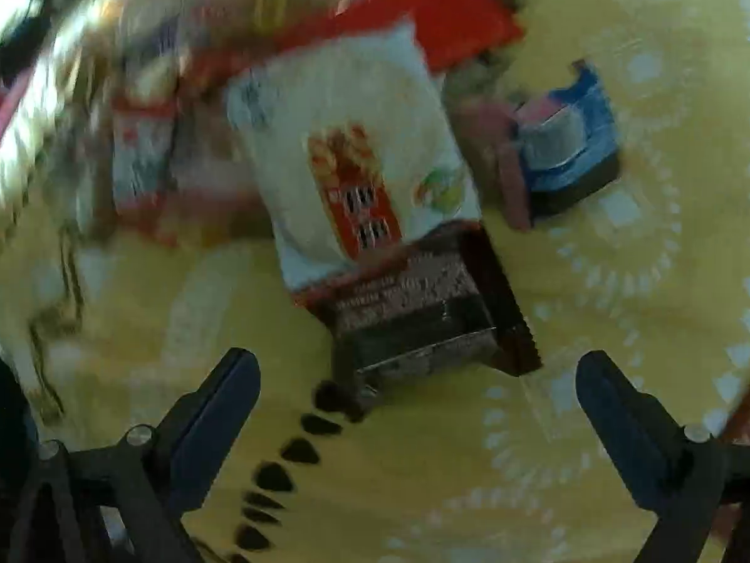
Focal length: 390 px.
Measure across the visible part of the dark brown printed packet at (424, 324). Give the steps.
Physical size ≈ 8.2 cm
Opposite edges: (330, 365), (511, 288)
Size in the image = √((511 − 330)² + (365 − 288)²) = 197 px
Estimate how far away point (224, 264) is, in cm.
17.4
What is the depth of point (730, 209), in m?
0.155
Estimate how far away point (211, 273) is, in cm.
17.4
